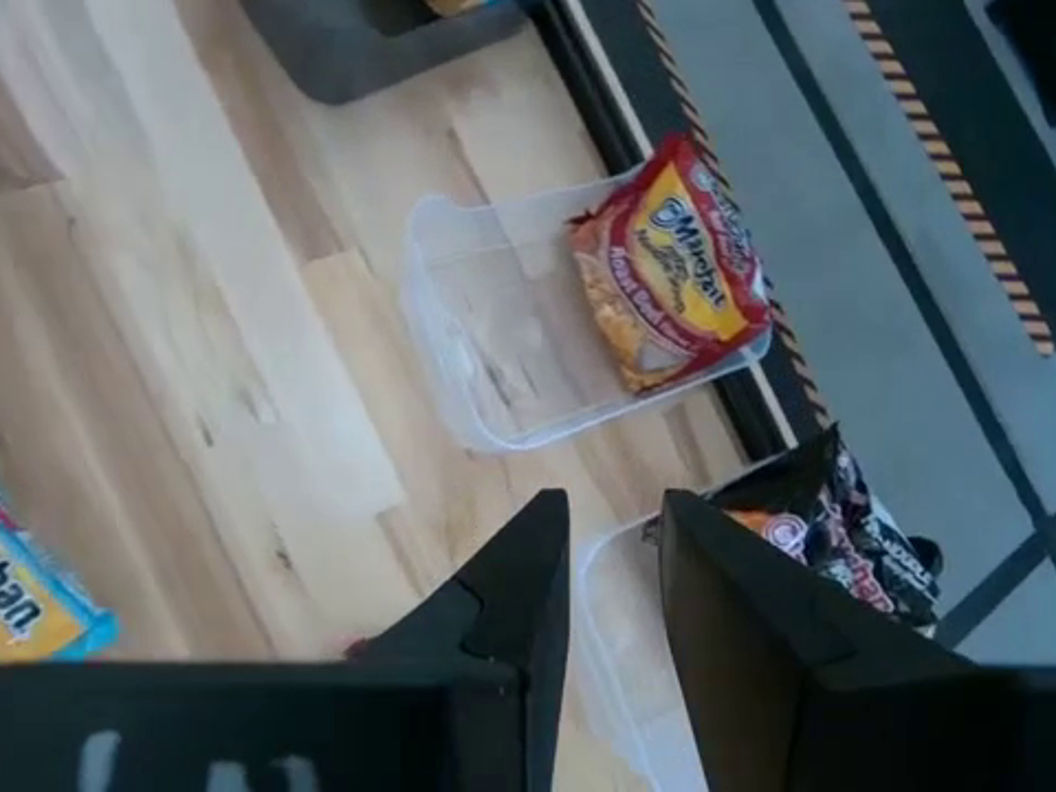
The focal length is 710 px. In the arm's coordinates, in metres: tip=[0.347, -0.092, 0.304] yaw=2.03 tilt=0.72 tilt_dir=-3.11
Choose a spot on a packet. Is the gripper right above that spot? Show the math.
Packet: pixel (661, 245)
Where the gripper would land: (375, 582)
Gap right in the image ≈ 0.141 m
Gap up in the image ≈ 0.195 m
Image right, in the arm's axes = (cos(yaw), sin(yaw)) = (cos(2.03), sin(2.03)) = (-0.443, 0.896)
Image up, in the arm's axes = (-sin(yaw), cos(yaw)) = (-0.896, -0.443)
Move = gap right · image right + gap up · image up = 0.141 · (-0.443, 0.896) + 0.195 · (-0.896, -0.443) = (-0.237, 0.040) m
New position = tip + move = (0.347, -0.092) + (-0.237, 0.040) = (0.110, -0.052) m
Length of the move = √((-0.237)² + 0.040²) = 0.240 m
Lined up (within 0.02 m)? 0.240 ≥ 0.02, so no
